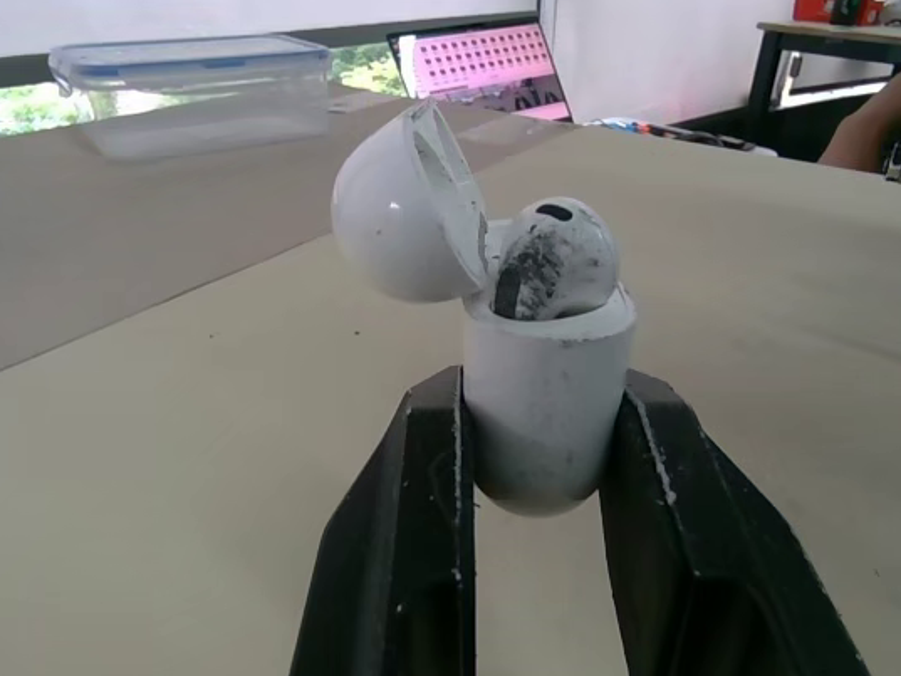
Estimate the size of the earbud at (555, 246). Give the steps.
True span ≈ 1.4 cm
Endpoints: (555, 198), (555, 317)
Span in pixels = 317 - 198 = 119 px
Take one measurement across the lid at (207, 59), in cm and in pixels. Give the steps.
True span ≈ 21.0 cm
Endpoints: (51, 70), (327, 52)
Span in pixels = sqrt((327 - 51)^2 + (70 - 52)^2) = 277 px
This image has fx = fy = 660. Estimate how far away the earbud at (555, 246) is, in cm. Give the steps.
Distance from the camera = focal length * true span / span in pixels = 660 * 1.4 / 119 = 7.8 cm
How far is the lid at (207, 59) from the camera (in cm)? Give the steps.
Distance from the camera = focal length * true span / span in pixels = 660 * 21.0 / 277 = 50.0 cm
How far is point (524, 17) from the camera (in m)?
1.127
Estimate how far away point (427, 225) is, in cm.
6.8
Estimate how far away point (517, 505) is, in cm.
8.4
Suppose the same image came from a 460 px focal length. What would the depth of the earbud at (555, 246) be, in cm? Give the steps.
Distance from the camera = focal length * true span / span in pixels = 460 * 1.4 / 119 = 5.4 cm
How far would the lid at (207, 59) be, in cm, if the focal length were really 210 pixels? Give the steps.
Distance from the camera = focal length * true span / span in pixels = 210 * 21.0 / 277 = 15.9 cm
